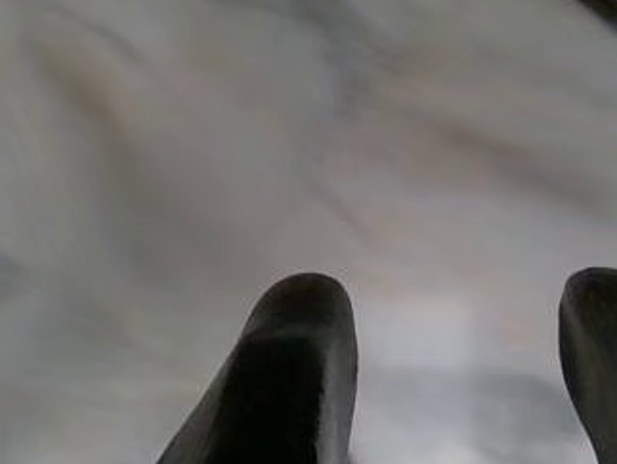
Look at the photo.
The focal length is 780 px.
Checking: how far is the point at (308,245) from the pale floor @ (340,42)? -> Roughly 184 millimeters
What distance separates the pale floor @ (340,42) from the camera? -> Roughly 680 millimeters
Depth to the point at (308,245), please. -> Roughly 647 millimeters
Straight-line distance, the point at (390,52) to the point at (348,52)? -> Roughly 38 millimeters
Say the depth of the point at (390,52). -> Roughly 680 millimeters
